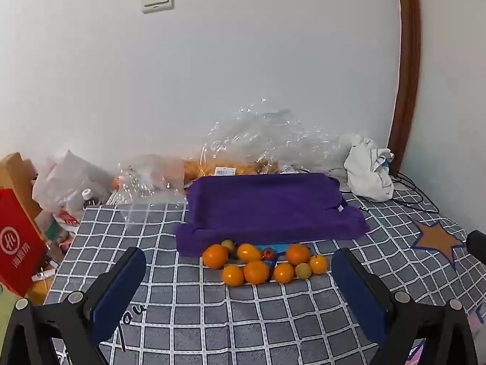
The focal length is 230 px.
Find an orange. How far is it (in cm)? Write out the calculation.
Position in the image: (255, 272)
Edge pixels: (243, 272), (269, 272)
Apparent span = 269 - 243 = 26 px
True span: about 3.9 cm
Depth = focal length * true span / apparent span = 230 * 3.9 / 26 = 34.5 cm
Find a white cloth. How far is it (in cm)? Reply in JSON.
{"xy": [369, 179], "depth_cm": 50.4}
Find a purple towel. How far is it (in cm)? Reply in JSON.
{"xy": [265, 209], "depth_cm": 49.6}
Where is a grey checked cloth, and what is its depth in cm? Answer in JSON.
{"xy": [201, 341], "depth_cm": 24.0}
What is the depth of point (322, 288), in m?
0.311
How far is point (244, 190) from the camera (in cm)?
56.1
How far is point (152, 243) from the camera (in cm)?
39.7
